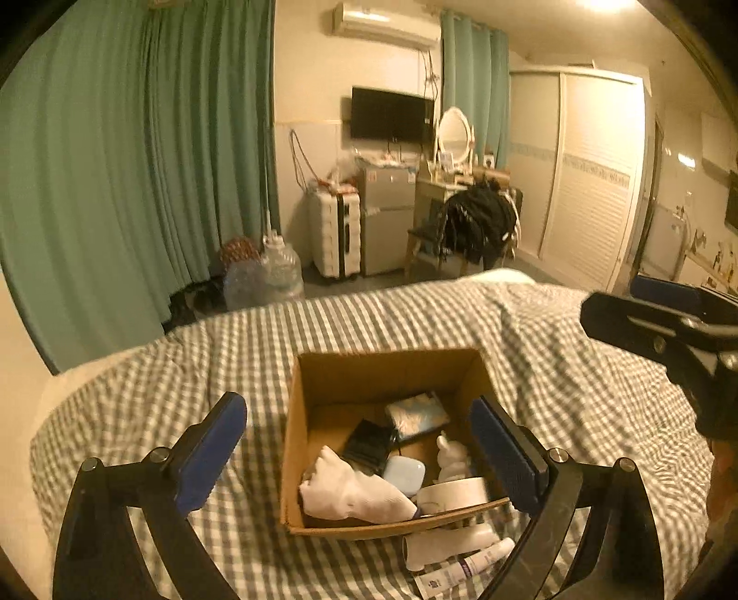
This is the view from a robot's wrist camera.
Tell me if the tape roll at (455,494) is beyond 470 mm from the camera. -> Nope.
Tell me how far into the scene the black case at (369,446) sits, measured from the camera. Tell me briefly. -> About 302 mm from the camera.
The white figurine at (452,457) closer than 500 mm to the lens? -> Yep.
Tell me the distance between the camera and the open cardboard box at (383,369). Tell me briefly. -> 335 mm.
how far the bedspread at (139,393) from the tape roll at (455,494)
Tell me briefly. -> ~383 mm
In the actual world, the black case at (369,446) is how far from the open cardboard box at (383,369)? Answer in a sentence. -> I get 92 mm.
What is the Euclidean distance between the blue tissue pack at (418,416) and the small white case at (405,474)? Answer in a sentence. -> It comes to 80 mm.
